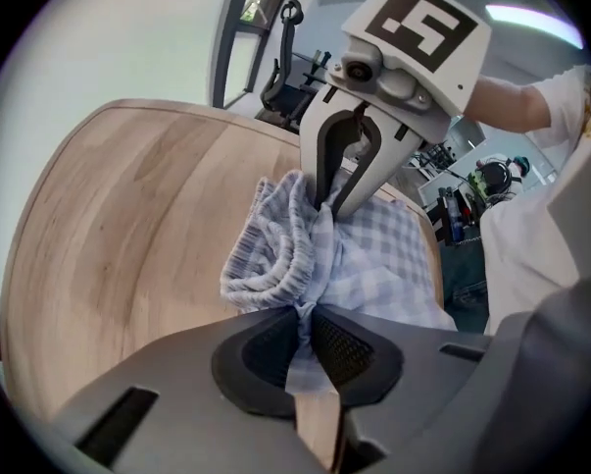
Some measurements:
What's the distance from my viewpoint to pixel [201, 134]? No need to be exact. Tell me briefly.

It's about 14 centimetres away.

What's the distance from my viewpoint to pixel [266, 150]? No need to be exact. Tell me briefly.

It's about 17 centimetres away.

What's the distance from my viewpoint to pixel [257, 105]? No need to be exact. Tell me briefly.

It's about 136 centimetres away.

